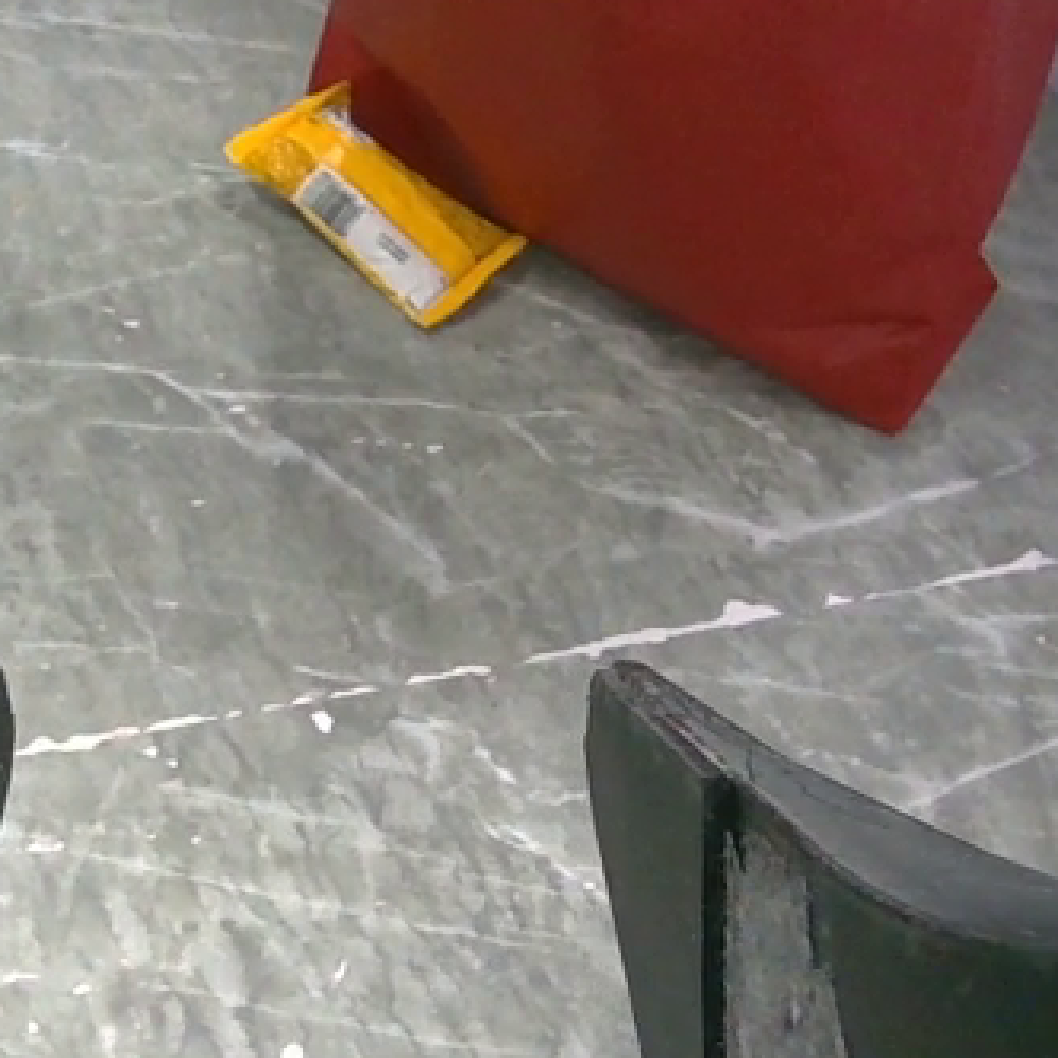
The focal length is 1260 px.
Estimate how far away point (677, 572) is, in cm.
47.9
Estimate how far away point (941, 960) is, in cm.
6.6
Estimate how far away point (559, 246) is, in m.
0.541
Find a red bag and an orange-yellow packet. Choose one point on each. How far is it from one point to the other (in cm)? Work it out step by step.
Red bag: at (715, 36), depth ~ 40.1 cm
Orange-yellow packet: at (403, 234), depth ~ 54.8 cm
Gap across the image ~ 9.8 cm
Depth gap = 54.8 - 40.1 = 14.7 cm
Total distance = sqrt(gap across the image**2 + depth gap**2) = sqrt(9.8**2 + 14.7**2) = 17.7 cm
